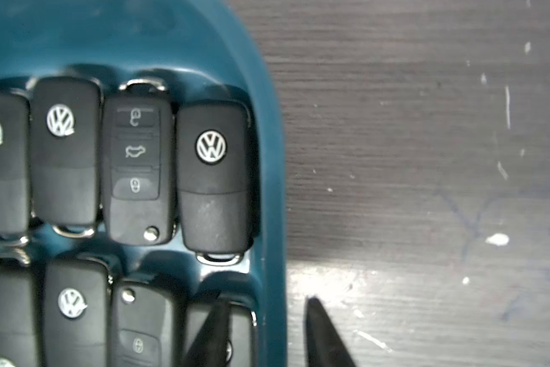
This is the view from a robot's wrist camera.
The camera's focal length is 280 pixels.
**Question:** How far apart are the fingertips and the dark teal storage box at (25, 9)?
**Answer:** 12.4 centimeters

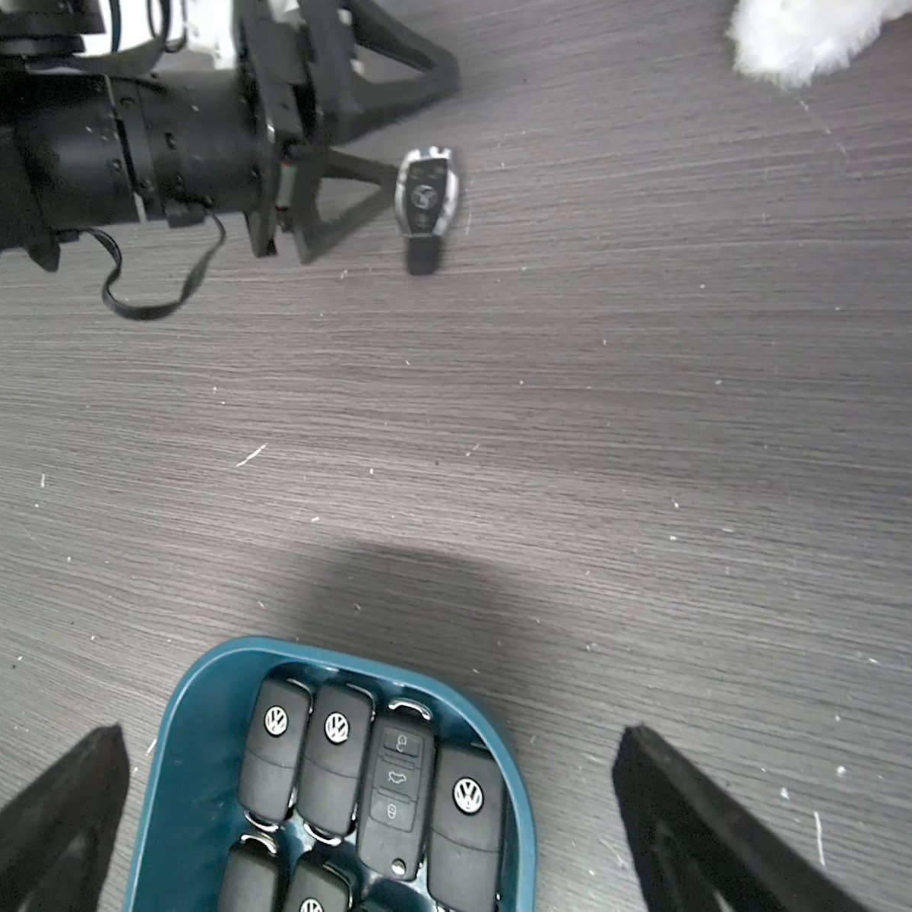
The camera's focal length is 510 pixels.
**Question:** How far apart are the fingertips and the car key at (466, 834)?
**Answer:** 16.3 centimeters

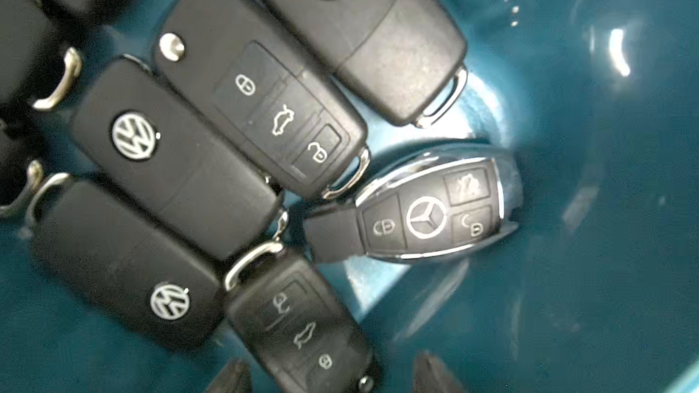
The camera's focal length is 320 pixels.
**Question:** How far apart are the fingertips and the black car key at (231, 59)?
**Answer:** 9.0 centimeters

